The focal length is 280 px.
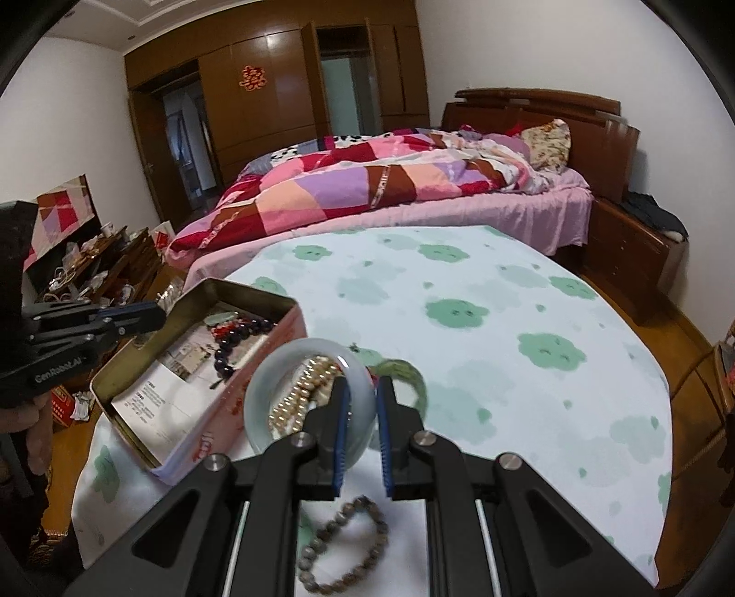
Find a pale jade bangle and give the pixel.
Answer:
(262,404)

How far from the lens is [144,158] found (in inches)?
84.17

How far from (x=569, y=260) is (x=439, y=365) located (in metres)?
1.512

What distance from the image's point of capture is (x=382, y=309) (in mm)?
299

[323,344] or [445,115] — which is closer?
[323,344]

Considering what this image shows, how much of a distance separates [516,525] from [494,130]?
2.363 metres

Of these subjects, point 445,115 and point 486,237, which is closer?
point 486,237

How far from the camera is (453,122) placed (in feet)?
6.950

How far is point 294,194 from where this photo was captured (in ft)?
2.886

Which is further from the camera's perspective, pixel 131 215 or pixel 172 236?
pixel 172 236

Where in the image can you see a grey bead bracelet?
(342, 547)

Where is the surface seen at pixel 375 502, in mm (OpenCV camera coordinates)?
(10, 121, 151)

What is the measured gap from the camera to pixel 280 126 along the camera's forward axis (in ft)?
8.457

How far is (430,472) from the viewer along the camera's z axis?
69 mm

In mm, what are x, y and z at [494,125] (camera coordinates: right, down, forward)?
(1042, -1448, 1618)

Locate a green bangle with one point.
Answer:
(407, 370)

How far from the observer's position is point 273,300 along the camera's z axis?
0.274 metres

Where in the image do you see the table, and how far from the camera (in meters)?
(506, 321), 0.256 meters

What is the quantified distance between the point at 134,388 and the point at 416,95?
3.769m

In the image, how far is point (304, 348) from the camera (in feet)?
0.447

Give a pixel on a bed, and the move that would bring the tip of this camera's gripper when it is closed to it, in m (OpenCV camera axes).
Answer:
(391,183), offset (0.115, -0.503, 0.800)

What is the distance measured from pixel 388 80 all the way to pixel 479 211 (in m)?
2.738
